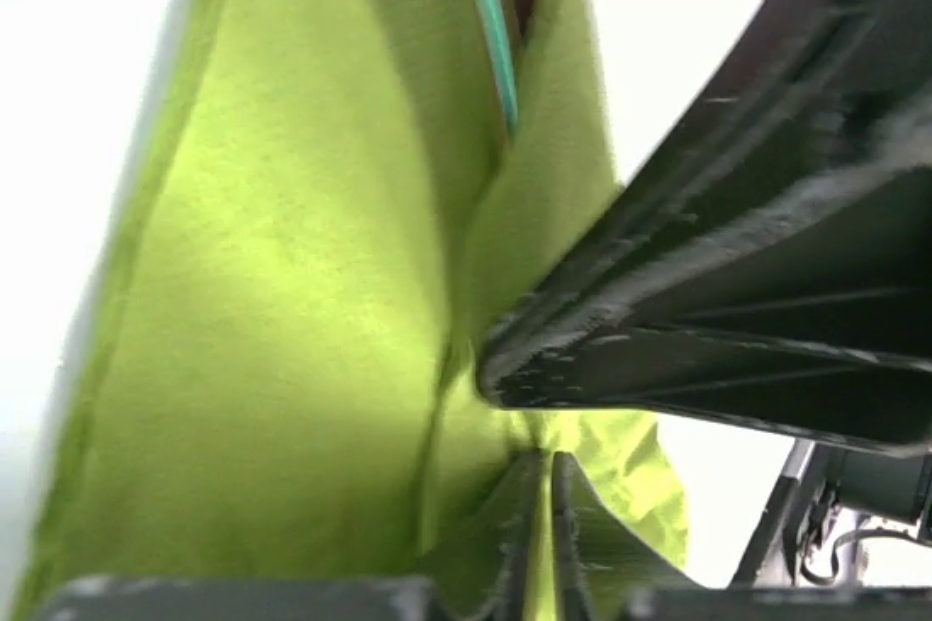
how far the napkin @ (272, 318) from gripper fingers 7.4 centimetres.
